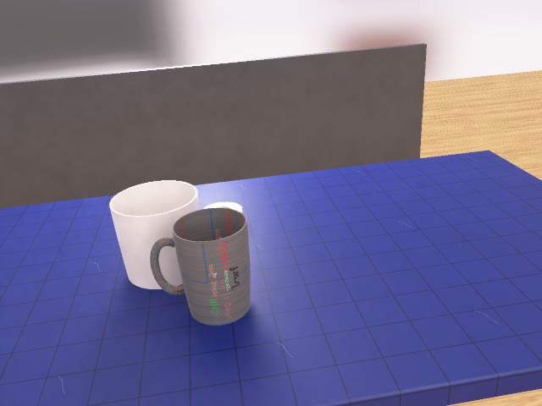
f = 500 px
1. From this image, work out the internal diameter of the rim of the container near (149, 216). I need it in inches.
4.2
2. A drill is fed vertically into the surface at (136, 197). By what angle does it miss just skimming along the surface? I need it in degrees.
1
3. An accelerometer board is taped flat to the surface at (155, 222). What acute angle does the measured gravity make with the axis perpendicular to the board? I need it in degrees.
89
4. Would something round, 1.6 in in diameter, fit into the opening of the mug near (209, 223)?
yes
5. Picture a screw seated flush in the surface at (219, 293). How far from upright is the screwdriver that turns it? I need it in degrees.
87
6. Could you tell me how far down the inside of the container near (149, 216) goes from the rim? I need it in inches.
4.0
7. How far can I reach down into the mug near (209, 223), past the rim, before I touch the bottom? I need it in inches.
4.1
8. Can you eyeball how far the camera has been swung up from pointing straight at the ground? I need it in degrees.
65
